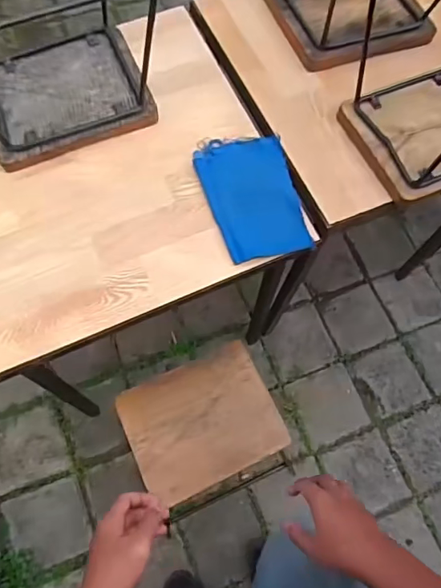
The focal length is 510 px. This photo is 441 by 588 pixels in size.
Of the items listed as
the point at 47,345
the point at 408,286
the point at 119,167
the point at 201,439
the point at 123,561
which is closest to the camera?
the point at 123,561

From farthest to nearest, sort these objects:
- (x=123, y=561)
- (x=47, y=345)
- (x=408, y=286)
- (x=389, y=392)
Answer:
1. (x=408, y=286)
2. (x=389, y=392)
3. (x=47, y=345)
4. (x=123, y=561)

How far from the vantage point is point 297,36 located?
1030 millimetres

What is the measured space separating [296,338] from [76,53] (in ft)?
3.322

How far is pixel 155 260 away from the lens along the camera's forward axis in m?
0.864

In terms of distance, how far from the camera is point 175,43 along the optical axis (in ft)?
3.393

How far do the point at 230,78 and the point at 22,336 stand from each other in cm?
63.3

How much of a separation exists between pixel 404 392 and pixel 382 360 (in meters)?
0.117

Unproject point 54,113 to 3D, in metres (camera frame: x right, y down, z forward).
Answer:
(-0.304, -0.332, 0.928)

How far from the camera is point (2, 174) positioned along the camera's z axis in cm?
89.3

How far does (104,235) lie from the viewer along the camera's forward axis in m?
0.872

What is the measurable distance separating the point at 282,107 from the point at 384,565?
0.795 metres

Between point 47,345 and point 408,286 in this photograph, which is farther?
point 408,286

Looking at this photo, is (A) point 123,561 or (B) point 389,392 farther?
(B) point 389,392

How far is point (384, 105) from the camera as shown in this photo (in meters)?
1.066

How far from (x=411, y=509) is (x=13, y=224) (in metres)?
1.305

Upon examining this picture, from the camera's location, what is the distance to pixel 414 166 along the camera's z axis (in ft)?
3.015

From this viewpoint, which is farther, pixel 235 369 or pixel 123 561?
pixel 235 369

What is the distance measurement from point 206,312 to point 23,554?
2.757 feet

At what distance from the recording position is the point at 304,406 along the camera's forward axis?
5.045 feet

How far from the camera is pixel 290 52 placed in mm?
1029

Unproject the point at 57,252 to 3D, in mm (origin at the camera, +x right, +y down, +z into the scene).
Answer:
(-276, -70, 858)

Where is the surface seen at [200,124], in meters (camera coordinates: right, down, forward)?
(-0.039, -0.320, 0.954)
